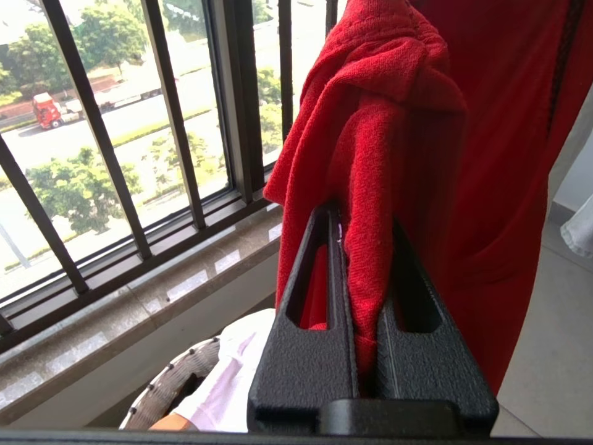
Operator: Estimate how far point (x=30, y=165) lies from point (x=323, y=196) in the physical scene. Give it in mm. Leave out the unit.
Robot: 645
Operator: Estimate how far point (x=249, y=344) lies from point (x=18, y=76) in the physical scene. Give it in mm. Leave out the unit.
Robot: 507
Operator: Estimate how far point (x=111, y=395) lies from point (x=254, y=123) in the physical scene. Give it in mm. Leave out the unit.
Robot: 636
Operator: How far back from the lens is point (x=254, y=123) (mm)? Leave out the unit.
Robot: 870
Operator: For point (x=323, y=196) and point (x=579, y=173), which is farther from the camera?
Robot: point (x=579, y=173)
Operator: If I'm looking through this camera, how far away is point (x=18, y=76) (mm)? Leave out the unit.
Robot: 560
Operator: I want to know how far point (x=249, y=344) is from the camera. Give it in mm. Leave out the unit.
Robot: 655
